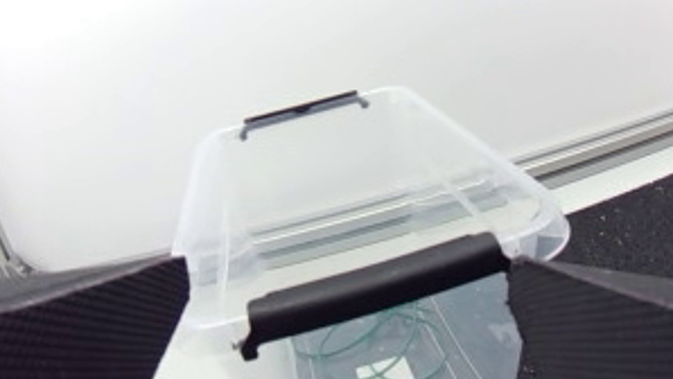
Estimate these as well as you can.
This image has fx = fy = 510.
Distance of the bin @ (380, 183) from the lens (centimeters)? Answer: 61.6 cm
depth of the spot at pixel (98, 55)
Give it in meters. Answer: 0.511 m
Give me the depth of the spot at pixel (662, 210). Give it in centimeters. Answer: 47.1 cm
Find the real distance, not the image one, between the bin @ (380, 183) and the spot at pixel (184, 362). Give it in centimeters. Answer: 30.8 cm
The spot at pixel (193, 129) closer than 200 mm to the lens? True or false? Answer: false
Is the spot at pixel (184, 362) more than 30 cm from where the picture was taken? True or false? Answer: true
